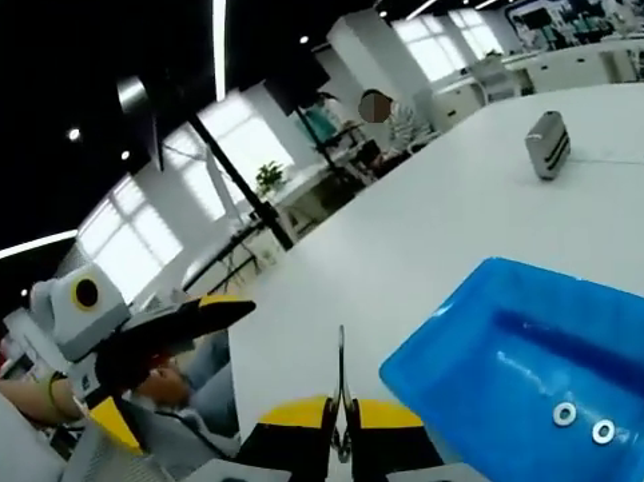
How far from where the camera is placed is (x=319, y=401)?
9.1 centimetres

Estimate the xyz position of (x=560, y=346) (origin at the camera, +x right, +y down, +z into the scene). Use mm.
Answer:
(159, 68, 128)

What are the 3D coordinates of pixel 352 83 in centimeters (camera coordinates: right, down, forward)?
(47.1, -269.9, 426.1)

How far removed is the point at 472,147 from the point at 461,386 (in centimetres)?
58.0

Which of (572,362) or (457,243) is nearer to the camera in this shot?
(572,362)

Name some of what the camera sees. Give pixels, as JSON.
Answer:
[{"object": "tweezers", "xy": [341, 374]}, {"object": "container", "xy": [583, 422]}]

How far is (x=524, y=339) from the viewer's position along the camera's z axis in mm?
155

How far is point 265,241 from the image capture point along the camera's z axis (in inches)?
25.44

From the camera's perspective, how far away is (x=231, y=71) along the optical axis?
11.335ft

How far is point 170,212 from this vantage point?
3.912m

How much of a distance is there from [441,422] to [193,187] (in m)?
4.453

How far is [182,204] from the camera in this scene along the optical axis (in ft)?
12.965

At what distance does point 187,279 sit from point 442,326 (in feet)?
2.290

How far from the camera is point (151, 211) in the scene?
381.4cm

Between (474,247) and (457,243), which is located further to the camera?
(457,243)

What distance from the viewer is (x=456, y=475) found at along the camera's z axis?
1.71 inches

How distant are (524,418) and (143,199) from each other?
472.3 centimetres

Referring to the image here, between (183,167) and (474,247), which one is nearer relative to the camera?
(474,247)
